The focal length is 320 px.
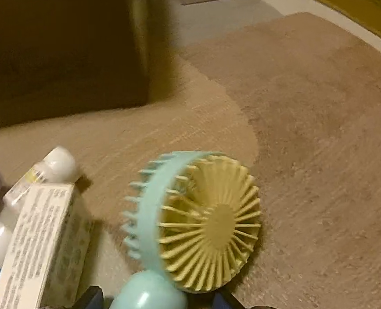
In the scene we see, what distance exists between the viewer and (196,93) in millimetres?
252

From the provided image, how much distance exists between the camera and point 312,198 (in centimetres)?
19.1

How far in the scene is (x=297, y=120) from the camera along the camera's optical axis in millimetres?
231

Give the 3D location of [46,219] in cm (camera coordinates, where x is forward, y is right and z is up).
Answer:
(14.7, -7.0, -3.0)

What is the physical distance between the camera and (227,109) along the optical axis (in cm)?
24.0

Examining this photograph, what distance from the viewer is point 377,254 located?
0.165 meters

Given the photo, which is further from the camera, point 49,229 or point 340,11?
point 340,11

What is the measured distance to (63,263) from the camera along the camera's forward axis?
5.68 inches

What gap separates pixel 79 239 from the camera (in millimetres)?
163

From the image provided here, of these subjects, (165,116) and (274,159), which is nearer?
(274,159)

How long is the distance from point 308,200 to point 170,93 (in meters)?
0.130

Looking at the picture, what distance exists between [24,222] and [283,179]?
0.152 meters

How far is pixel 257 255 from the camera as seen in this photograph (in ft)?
0.559

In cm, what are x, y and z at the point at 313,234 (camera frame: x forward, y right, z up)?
(17.6, 7.1, -4.3)

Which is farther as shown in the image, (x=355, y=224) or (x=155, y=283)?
(x=355, y=224)

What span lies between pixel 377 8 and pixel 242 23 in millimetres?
155
